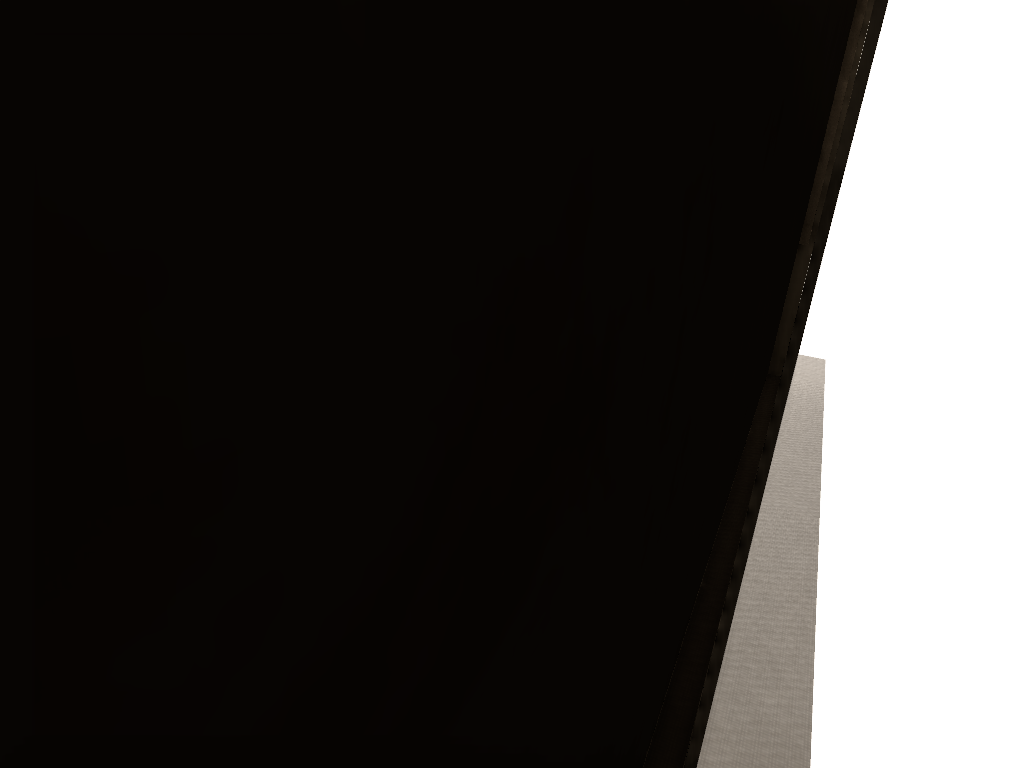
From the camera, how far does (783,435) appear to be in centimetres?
320.9

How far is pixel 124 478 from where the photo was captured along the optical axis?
9.3 centimetres

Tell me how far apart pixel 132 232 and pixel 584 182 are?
0.179 m

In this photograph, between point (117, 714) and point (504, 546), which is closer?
point (117, 714)

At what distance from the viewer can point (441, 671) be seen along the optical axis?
22.0 centimetres

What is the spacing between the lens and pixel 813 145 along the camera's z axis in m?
2.339

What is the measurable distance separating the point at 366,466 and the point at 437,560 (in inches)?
2.33

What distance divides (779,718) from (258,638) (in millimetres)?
1761

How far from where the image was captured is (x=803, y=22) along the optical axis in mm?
893

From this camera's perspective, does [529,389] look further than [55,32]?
Yes

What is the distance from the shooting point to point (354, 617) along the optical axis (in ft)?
0.525

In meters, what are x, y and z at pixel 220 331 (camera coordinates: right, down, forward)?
(-0.045, -0.008, 0.103)

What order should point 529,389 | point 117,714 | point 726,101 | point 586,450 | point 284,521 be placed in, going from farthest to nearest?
point 726,101
point 586,450
point 529,389
point 284,521
point 117,714

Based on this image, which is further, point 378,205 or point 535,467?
point 535,467

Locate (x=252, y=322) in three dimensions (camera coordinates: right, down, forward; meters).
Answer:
(-0.042, -0.010, 0.108)

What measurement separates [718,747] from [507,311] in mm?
1591

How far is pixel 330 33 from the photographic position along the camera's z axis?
0.109 metres

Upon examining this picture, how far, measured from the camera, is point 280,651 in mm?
136

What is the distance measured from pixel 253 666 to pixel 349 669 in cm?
3.9

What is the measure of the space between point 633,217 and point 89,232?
0.865ft

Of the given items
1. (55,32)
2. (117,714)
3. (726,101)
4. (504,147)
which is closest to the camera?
(55,32)

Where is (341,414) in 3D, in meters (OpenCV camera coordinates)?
(-0.035, 0.006, 0.136)

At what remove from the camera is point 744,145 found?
0.623 m
